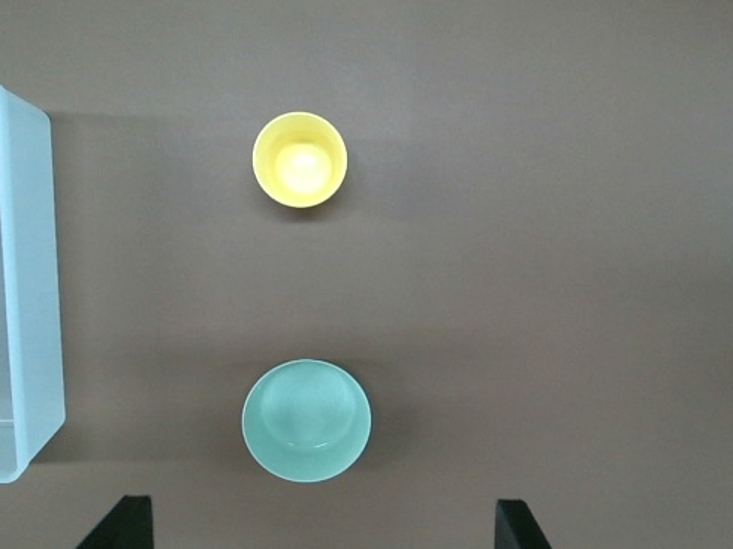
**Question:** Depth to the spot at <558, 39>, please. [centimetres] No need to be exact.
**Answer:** Depth: 56 cm.

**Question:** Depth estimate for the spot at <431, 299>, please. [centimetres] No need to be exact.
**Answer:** Estimated at 58 cm.

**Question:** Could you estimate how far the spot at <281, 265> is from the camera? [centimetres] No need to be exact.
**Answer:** I'd say 56 cm.

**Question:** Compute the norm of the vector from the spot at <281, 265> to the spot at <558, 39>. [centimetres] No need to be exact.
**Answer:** About 34 cm apart.

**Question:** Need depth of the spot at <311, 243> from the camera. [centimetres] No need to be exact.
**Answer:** Maybe 56 cm.

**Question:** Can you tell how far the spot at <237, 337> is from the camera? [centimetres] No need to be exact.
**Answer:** 57 cm or so.

